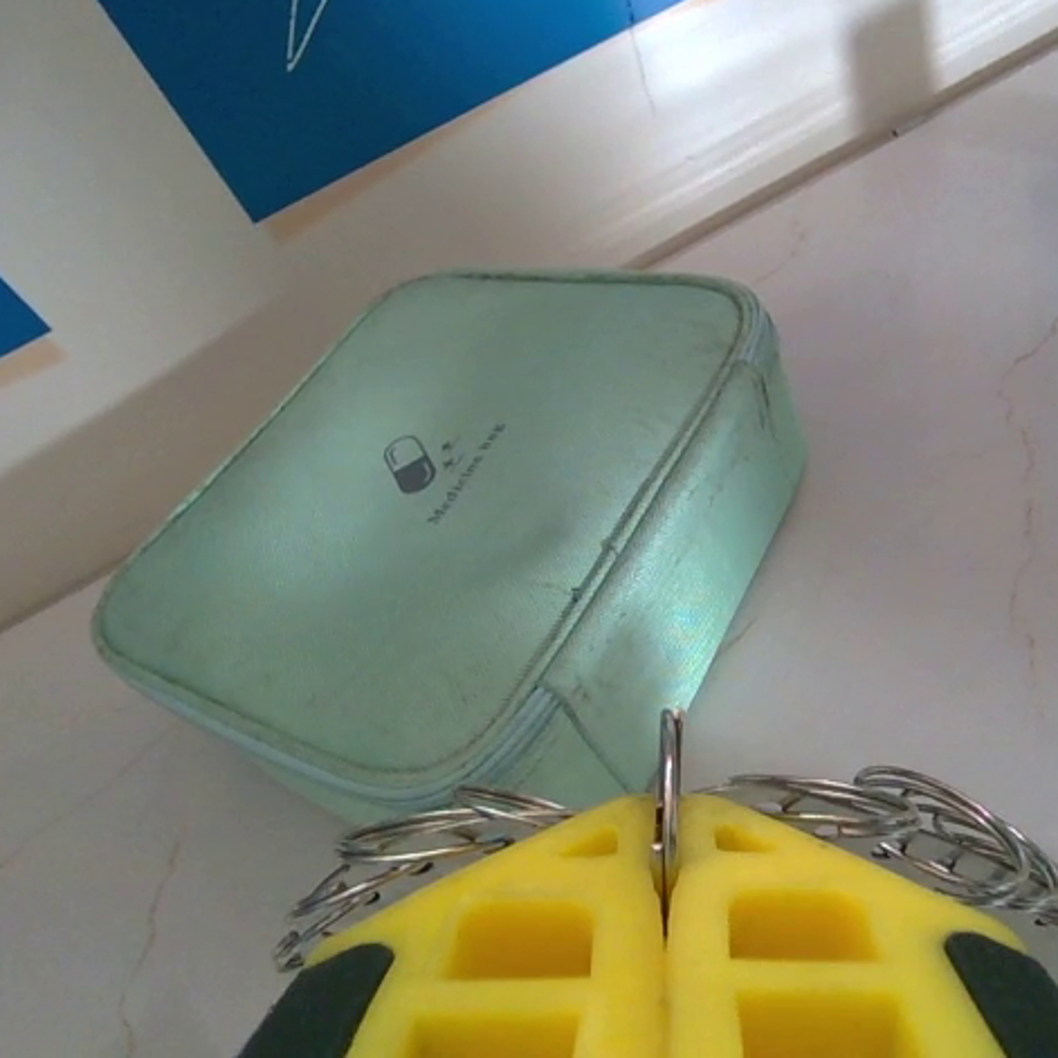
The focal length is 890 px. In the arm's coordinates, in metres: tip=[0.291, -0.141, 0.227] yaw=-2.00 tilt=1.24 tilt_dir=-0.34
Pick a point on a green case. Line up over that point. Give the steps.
Green case: pixel (481, 551)
Spot straight below the gripper: below the picture
Offset right in the picture ≈ -0.104 m
Offset up in the picture ≈ 0.176 m
Picture right, in the arm's axes = (cos(yaw), sin(yaw)) = (cos(-2.00), sin(-2.00)) = (-0.416, -0.909)
Picture up, in the arm's axes = (-sin(yaw), cos(yaw)) = (0.909, -0.416)
Move = offset right × picture right + offset up × picture up = -0.104 × (-0.416, -0.909) + 0.176 × (0.909, -0.416) = (0.203, 0.021) m
Goal = tip + move = (0.291, -0.141) + (0.203, 0.021) = (0.494, -0.120) m
Length of the move = √(0.203² + 0.021²) = 0.204 m
Lined up before moving (within 0.02 m)? 0.204 ≥ 0.02, so no
